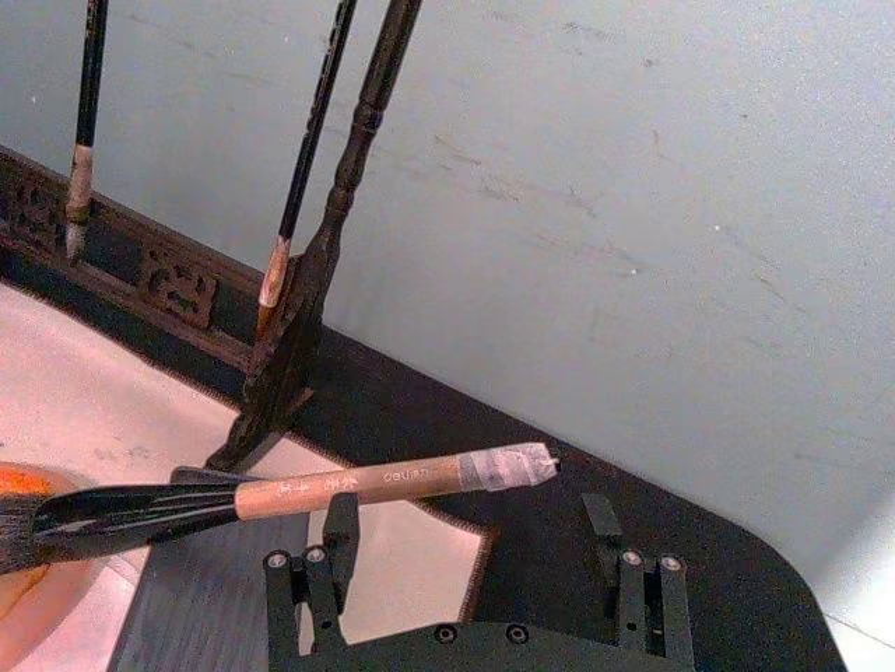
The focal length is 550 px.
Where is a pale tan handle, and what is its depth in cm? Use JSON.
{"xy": [526, 462], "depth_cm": 18.9}
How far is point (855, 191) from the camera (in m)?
0.354
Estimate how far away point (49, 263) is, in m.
0.315
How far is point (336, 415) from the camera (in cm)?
38.8
